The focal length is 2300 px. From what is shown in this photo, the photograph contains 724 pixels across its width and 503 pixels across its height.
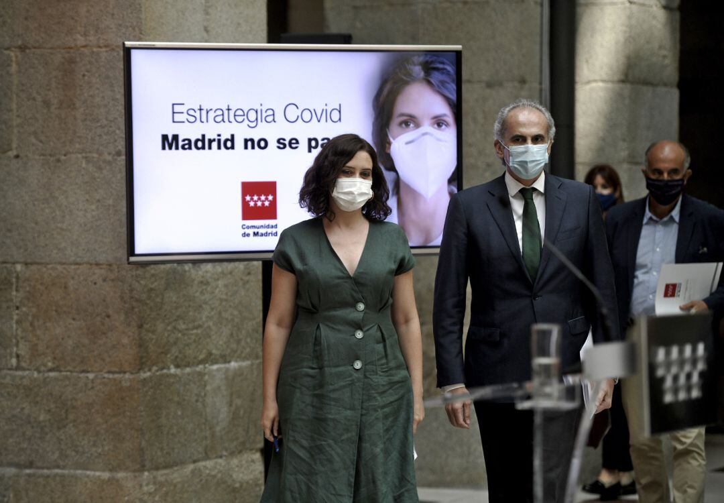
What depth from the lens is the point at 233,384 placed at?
11800 mm

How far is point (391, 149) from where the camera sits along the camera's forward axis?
10409mm

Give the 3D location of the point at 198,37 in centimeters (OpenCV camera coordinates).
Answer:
(-82, -107, 1149)

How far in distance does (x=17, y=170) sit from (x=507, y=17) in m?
4.13

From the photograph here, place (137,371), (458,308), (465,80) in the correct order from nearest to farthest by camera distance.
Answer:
(458,308) → (137,371) → (465,80)

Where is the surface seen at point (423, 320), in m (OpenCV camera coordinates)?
(0.38, 0.43, 14.34)

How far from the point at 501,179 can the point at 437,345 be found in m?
0.70

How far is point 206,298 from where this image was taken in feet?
37.7

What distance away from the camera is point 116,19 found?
11.0 metres

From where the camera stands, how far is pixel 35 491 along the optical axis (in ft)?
36.9

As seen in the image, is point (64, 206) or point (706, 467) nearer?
point (64, 206)

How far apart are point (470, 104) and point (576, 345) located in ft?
19.0

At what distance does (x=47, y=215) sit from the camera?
440 inches

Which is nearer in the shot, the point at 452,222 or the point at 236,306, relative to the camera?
the point at 452,222

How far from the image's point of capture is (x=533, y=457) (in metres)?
8.46

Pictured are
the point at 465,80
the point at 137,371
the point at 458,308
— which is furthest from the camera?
the point at 465,80

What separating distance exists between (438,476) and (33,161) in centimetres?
446

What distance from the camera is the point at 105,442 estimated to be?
36.5ft

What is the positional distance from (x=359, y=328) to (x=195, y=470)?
2970 millimetres

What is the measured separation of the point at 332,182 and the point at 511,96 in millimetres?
5576

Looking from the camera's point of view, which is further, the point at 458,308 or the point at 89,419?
the point at 89,419

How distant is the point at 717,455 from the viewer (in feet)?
55.9

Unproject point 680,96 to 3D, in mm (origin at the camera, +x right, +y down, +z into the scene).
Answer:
(2903, -1413, 20944)
